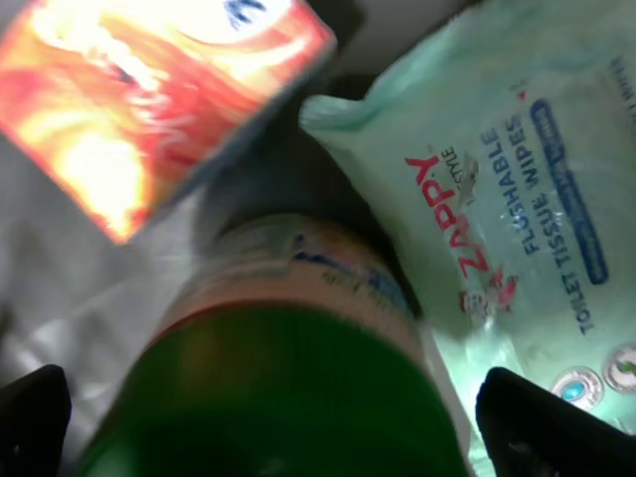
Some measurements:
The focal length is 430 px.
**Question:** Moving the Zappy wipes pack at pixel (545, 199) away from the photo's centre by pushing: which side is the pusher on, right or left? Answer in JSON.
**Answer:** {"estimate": "left"}

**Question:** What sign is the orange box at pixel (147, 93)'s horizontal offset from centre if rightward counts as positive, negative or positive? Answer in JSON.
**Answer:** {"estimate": "negative"}

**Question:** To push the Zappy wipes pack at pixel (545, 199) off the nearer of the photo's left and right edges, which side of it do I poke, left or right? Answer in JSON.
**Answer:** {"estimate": "left"}

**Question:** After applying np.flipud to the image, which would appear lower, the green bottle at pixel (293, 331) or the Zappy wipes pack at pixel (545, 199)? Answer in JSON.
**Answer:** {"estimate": "the Zappy wipes pack"}

